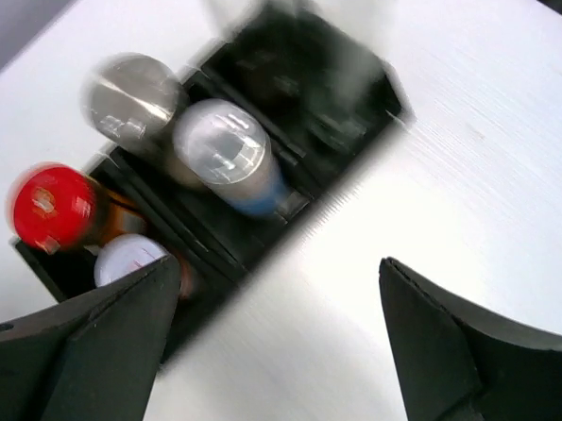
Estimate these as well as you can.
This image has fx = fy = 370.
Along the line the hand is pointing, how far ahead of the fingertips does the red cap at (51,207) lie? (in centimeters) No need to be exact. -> 10cm
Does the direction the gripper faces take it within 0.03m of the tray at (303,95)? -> No
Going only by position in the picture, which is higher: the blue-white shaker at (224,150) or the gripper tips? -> The blue-white shaker at (224,150)
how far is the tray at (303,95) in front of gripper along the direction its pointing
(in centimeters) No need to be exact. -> 23cm
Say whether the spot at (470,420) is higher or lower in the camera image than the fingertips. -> Lower
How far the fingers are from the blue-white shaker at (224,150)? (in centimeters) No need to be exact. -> 12cm
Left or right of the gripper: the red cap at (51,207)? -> Left
